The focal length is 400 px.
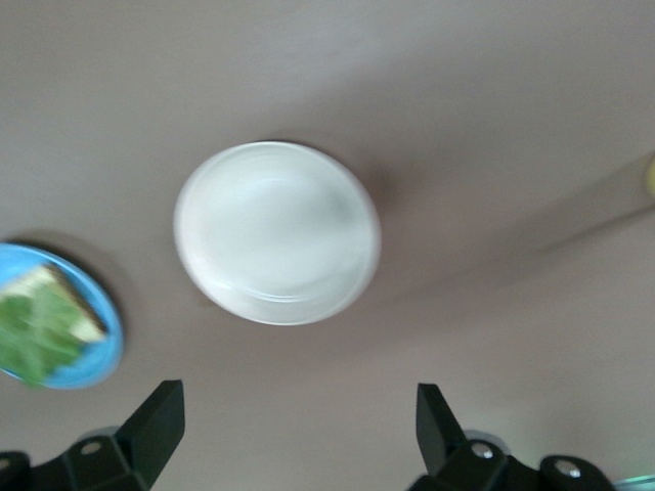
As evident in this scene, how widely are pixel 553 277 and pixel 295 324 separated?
11.40 inches

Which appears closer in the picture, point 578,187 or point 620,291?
point 578,187

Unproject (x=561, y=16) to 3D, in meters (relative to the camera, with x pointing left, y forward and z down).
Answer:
(-0.190, 0.322, -0.189)

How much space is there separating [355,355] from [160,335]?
242mm

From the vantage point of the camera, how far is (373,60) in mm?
344

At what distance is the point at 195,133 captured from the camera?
1.243ft

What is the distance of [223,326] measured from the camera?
18.69 inches

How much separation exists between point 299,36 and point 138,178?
0.694 ft

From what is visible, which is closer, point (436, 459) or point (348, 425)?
point (436, 459)

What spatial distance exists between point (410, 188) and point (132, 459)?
330 mm

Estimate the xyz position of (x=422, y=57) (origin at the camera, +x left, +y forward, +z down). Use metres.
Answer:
(-0.080, 0.340, -0.164)

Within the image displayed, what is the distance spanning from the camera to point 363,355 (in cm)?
48.1

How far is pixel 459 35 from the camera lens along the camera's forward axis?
331mm

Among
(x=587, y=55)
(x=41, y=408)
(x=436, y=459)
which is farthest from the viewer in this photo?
(x=41, y=408)

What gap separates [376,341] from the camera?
471 millimetres

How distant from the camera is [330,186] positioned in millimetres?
384

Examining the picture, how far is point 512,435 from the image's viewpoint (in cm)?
52.5

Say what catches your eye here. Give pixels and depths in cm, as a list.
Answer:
- beige plate (277,233): 41.3 cm
- blue plate (97,349): 47.9 cm
